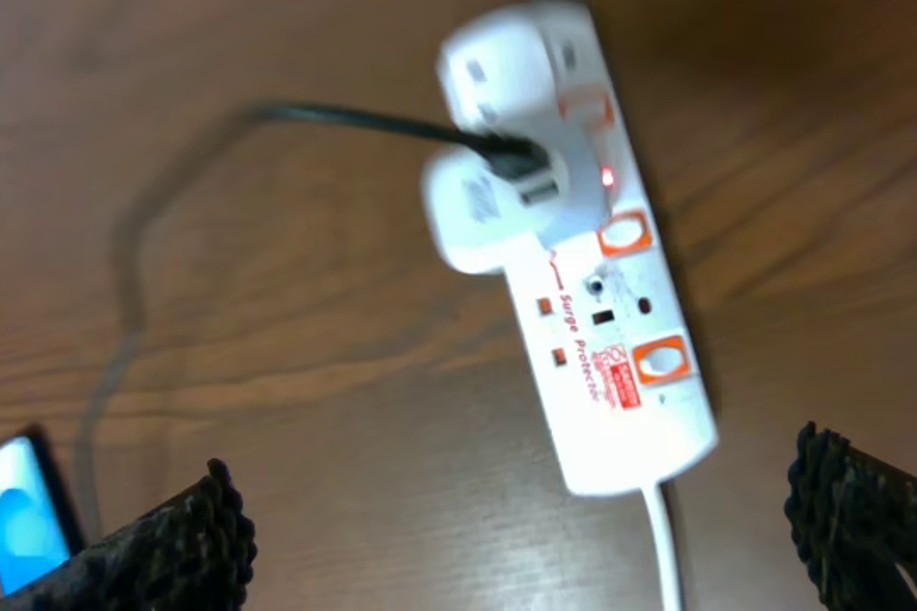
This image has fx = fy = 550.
With 10 cm more along my pointing direction, would I still be short of the phone located at (22, 510)? Yes or no?
Answer:
yes
how far to strafe and how far to raise or lower to aim at the phone located at (22, 510)
In cm, please. Digits only. Count right and down as positive.
Answer:
[-31.1, +19.8]
